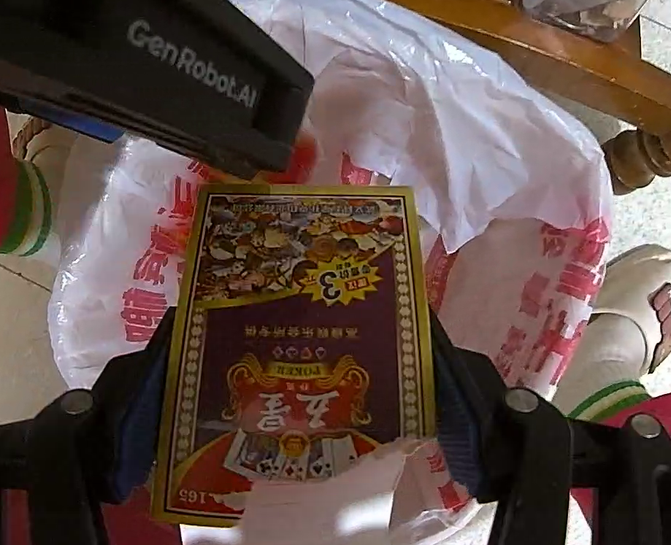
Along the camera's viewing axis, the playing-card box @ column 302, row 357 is 9.6 cm out.
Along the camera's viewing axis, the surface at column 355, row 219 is 11.3 cm out.
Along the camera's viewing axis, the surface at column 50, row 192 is 32.2 cm out.
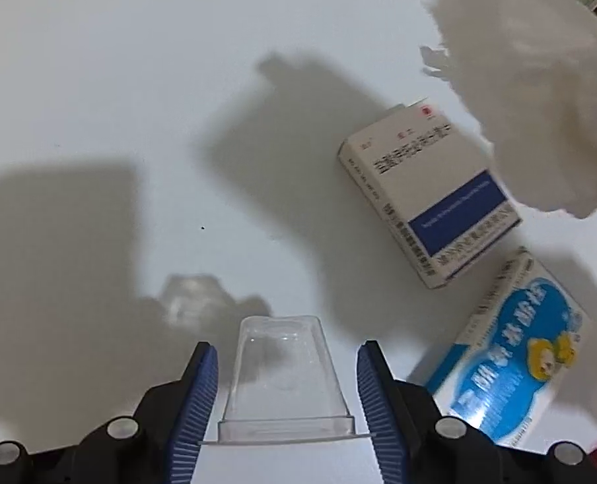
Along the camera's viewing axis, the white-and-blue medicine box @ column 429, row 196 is 20.0 cm out.
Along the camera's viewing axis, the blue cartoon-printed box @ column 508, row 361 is 18.0 cm out.
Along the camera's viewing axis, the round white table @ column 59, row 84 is 21.5 cm out.
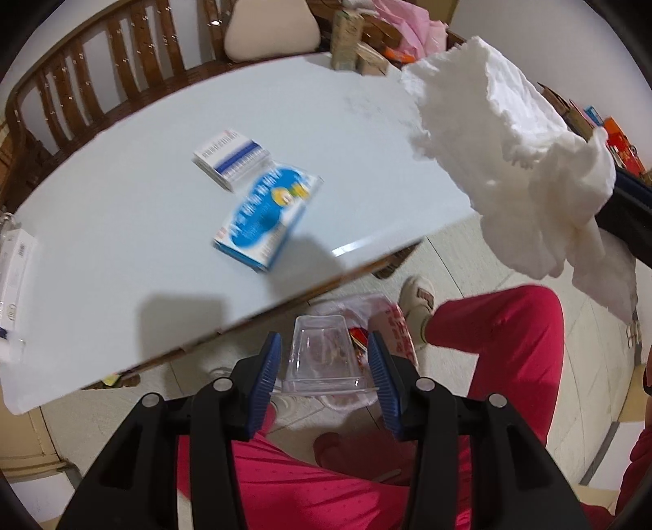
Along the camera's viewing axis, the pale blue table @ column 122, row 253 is 22.8 cm out.
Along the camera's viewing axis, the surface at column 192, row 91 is 33.9 cm out.
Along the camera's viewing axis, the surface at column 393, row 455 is 40.4 cm out.
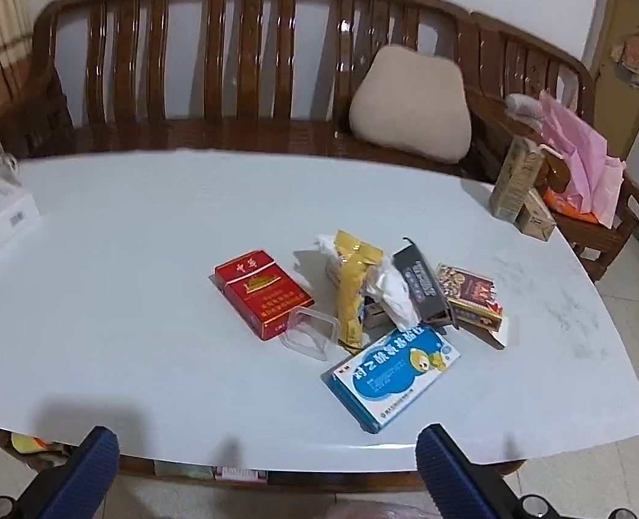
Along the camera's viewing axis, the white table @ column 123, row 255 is 38.1 cm out.
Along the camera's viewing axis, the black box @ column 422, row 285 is 32.9 cm out.
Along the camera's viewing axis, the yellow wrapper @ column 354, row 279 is 29.1 cm out.
